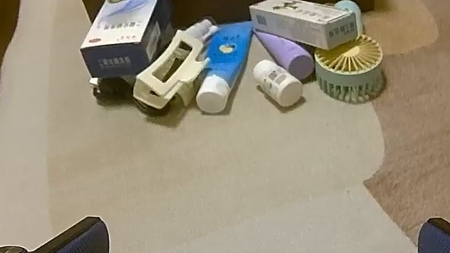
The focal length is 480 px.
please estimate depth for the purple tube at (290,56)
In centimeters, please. 45.0 cm.
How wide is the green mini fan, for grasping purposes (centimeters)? 6.0 cm.
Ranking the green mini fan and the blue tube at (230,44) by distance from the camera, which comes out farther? The blue tube.
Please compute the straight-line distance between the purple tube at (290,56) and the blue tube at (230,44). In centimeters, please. 8.7 cm.
